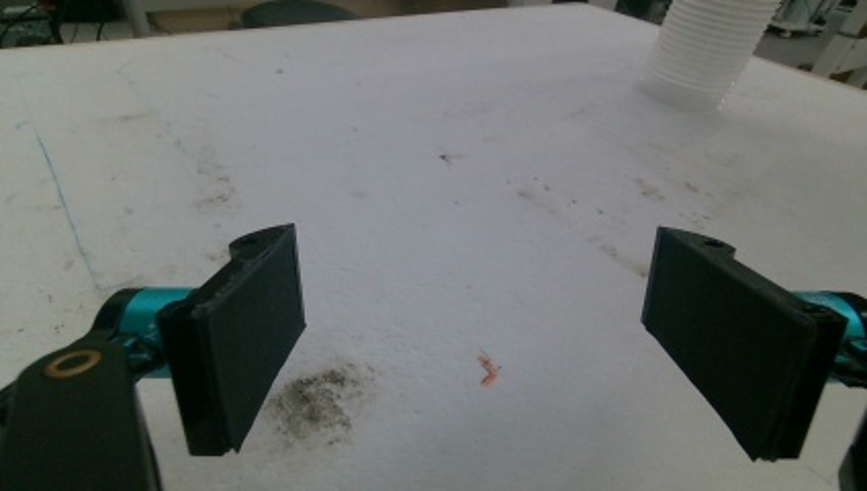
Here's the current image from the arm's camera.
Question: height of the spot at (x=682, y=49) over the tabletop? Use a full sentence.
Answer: Measured up from the tabletop, the spot at (x=682, y=49) is at 44 millimeters.

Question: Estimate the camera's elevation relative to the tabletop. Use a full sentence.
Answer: The lens's height over the tabletop is 122 millimeters.

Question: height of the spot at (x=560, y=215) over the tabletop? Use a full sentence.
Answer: Measured up from the tabletop, the spot at (x=560, y=215) is at 0 millimeters.

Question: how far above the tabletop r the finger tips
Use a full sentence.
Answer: The fingertips are 45 millimeters off the tabletop.

